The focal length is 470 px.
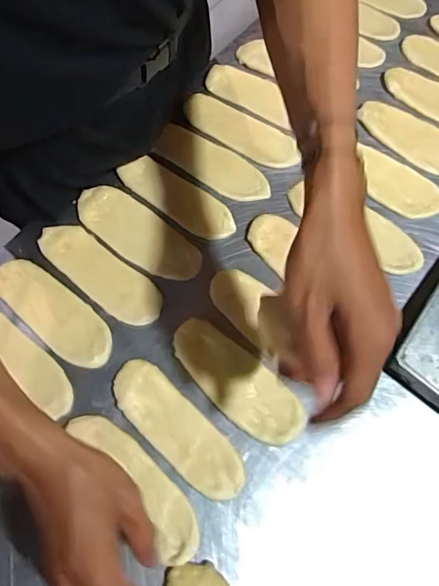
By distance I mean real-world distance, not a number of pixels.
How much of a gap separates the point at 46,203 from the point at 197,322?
0.696 feet

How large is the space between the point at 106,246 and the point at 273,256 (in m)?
0.20

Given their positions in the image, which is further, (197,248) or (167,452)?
(197,248)

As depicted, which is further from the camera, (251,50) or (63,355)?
(251,50)

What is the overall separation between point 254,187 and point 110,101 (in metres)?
0.23

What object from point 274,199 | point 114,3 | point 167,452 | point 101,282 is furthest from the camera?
point 274,199

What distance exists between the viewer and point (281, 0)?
32.3cm

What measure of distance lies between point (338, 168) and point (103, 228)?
32.4 cm

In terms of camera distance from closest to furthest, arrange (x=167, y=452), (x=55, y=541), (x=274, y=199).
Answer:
(x=55, y=541) → (x=167, y=452) → (x=274, y=199)

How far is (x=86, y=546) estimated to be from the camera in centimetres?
32.7

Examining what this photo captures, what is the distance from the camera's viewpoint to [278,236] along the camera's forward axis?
0.56m

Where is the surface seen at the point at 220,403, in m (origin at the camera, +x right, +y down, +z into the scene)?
(-0.002, 0.110, 0.496)

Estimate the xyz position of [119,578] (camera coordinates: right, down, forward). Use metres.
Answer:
(-0.070, 0.189, 0.334)

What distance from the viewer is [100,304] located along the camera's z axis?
0.52 metres

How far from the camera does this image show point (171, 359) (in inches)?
20.02

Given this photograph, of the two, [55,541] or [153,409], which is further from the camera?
[153,409]

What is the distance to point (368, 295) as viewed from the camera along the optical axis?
30.6 cm

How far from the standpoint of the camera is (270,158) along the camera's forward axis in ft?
1.95

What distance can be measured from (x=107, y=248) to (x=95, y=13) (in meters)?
0.29

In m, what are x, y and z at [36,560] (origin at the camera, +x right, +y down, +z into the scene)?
(-0.169, 0.241, 0.443)

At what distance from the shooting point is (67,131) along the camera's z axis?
0.40m

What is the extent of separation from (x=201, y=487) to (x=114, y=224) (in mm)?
299

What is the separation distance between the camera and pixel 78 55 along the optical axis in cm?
32.1
